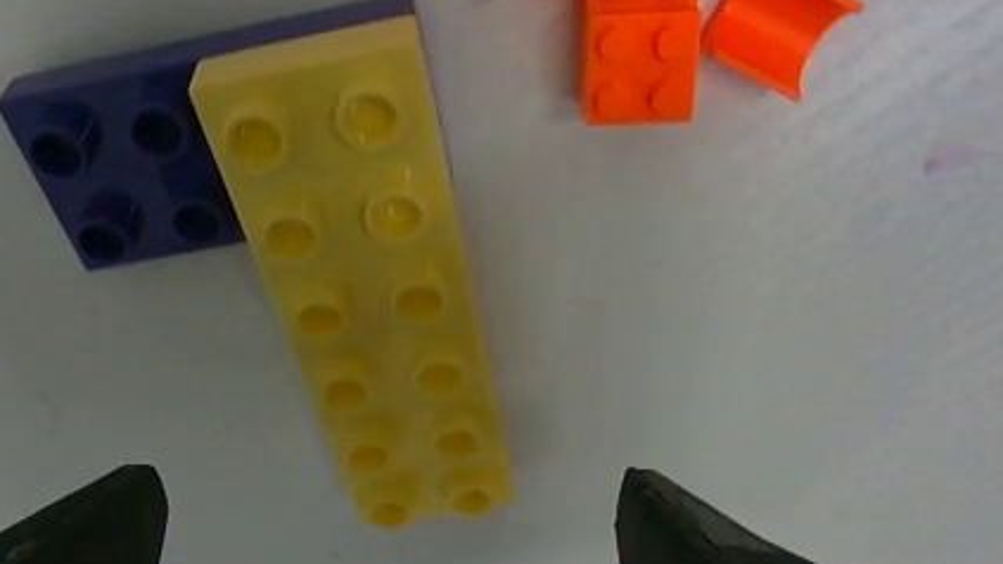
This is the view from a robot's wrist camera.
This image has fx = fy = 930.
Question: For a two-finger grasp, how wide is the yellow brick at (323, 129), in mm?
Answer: 31 millimetres

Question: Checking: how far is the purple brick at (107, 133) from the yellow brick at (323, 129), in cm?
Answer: 3.6 centimetres

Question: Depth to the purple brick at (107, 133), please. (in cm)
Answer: 14.1 centimetres

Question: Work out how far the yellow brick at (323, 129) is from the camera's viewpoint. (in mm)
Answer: 131 millimetres

